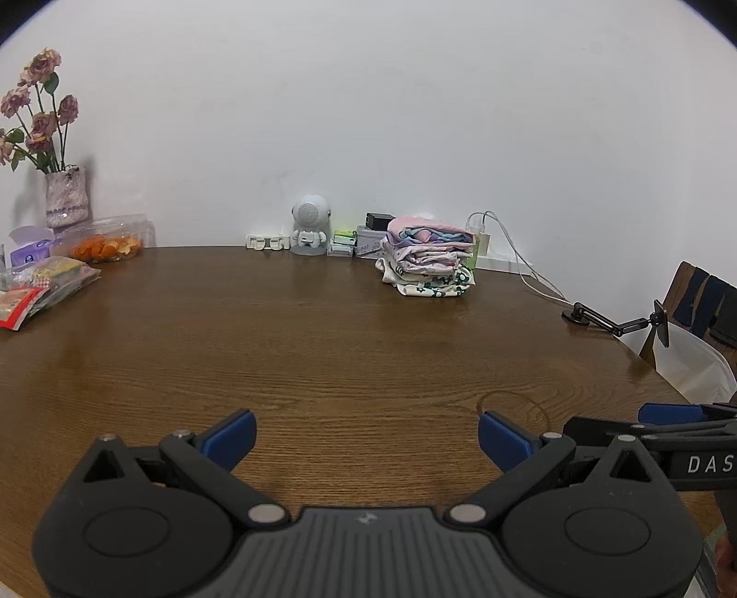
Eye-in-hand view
distance the spot at pixel (177, 423) and the spot at pixel (477, 146)
Report lengths in cm.
Answer: 81.7 cm
In terms of depth, which comes first from the camera: the spot at pixel (91, 310) or the spot at pixel (477, 146)?
Answer: The spot at pixel (91, 310)
please estimate depth for the spot at pixel (646, 255)
Report lengths in cm.
Answer: 85.3 cm
Range to the spot at pixel (494, 451)? Report lengths in cm.
Answer: 12.3 cm
Report the depth value at the spot at pixel (593, 292). Report lengths in cm.
Answer: 90.3 cm
Check whether the distance from the camera to the spot at pixel (177, 423) exceeds 14 cm. Return a boolean.
Answer: True
